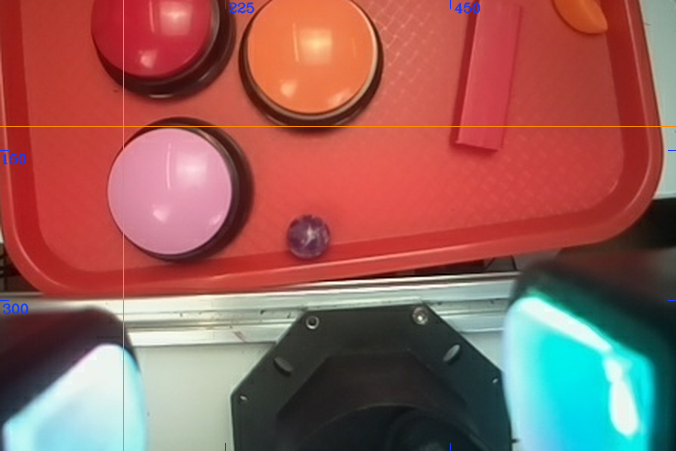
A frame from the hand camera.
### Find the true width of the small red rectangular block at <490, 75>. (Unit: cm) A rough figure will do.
3 centimetres.

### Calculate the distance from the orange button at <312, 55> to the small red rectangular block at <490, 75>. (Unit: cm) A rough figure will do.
11 centimetres.

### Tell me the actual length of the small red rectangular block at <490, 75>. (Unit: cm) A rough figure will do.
9 centimetres.

